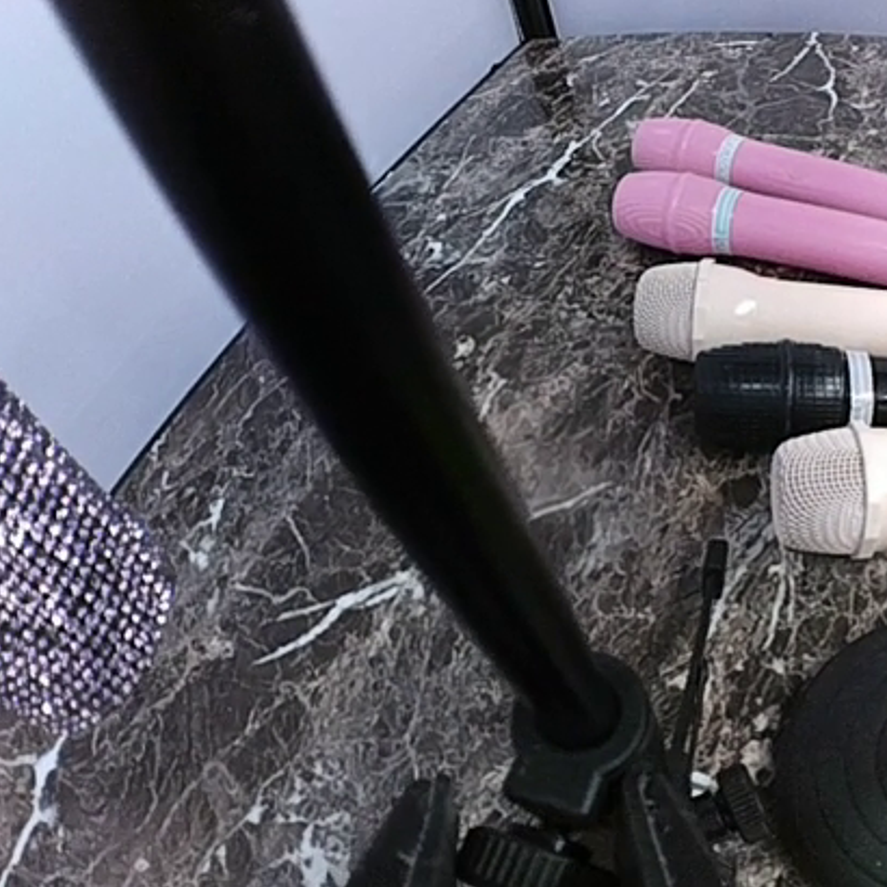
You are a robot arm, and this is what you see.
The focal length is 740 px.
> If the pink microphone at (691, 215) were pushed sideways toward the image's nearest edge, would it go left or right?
Right
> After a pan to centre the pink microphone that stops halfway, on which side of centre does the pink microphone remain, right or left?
Right
